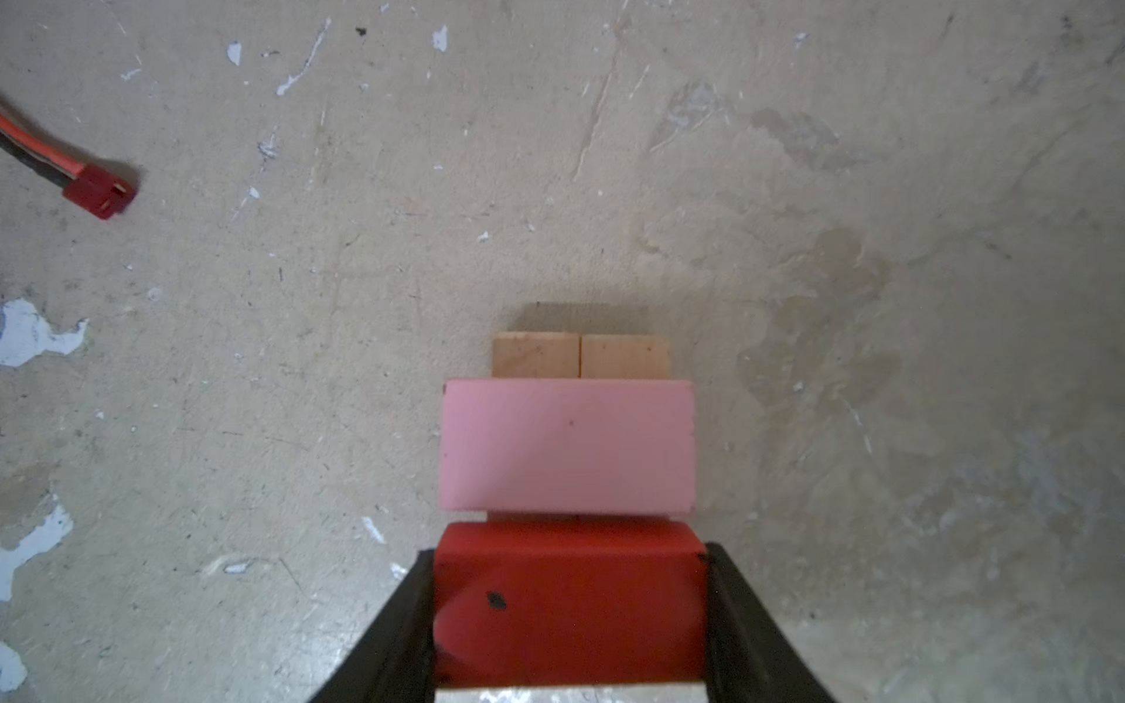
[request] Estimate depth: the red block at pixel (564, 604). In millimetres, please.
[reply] Close to 85 millimetres.
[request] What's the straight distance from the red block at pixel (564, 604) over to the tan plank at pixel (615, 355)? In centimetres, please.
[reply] They're about 5.7 centimetres apart.
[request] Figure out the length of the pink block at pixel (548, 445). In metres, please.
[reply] 0.059 metres.
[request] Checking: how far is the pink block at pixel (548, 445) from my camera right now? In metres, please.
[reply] 0.093 metres.
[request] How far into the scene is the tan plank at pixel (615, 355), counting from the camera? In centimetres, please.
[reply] Estimated at 11.0 centimetres.
